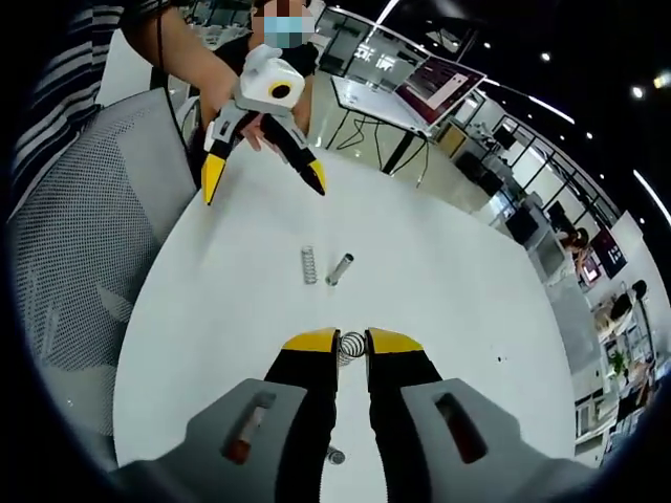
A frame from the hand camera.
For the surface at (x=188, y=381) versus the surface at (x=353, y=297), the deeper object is the surface at (x=353, y=297).
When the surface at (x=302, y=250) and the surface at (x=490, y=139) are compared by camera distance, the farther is the surface at (x=490, y=139).
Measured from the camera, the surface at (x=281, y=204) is 35.1 centimeters away.
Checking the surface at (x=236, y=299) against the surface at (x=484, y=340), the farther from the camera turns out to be the surface at (x=484, y=340).
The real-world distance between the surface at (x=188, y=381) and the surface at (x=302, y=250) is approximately 22.7 centimeters.
